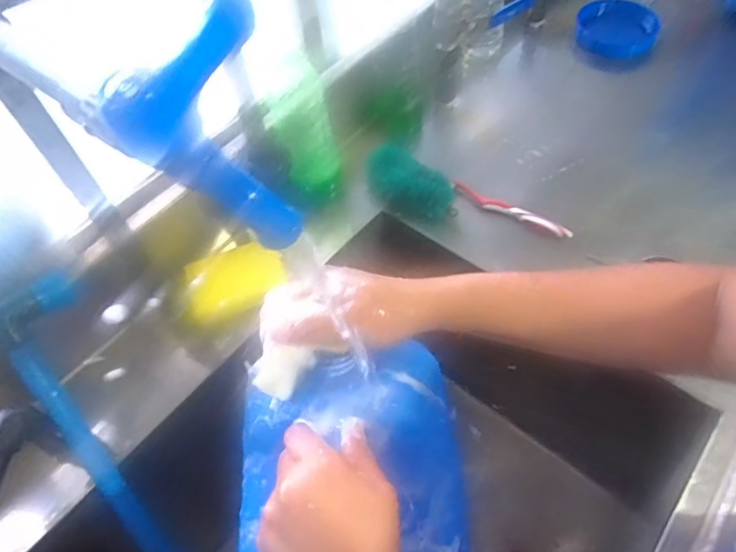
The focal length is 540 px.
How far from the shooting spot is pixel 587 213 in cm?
62.5

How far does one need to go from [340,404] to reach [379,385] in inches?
1.19

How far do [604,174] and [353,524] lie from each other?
536 mm

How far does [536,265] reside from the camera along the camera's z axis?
0.62 m

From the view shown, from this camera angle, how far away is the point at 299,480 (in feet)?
1.03

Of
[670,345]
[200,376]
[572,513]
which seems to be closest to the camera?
[670,345]

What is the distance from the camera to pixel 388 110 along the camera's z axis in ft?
2.33

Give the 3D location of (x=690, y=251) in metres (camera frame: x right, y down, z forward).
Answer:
(0.368, -0.028, 0.593)

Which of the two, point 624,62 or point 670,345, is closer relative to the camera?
point 670,345

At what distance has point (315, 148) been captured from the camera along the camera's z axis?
0.60 m

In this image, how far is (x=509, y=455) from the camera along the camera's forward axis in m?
0.82

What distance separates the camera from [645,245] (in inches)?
23.58

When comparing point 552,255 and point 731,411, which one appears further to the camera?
point 552,255

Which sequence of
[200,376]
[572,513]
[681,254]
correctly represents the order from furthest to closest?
1. [572,513]
2. [200,376]
3. [681,254]

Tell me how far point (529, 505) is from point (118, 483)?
0.56 metres

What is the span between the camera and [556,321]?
1.235ft

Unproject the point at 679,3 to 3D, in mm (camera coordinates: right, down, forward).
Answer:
(510, -446, 851)

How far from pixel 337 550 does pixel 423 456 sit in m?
0.12

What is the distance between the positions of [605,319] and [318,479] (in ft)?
0.73

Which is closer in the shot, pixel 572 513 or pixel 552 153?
pixel 552 153

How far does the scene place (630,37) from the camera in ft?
2.64

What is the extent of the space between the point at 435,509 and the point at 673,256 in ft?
1.33

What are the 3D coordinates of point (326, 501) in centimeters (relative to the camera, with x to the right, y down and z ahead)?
(-2.3, 12.8, 31.0)
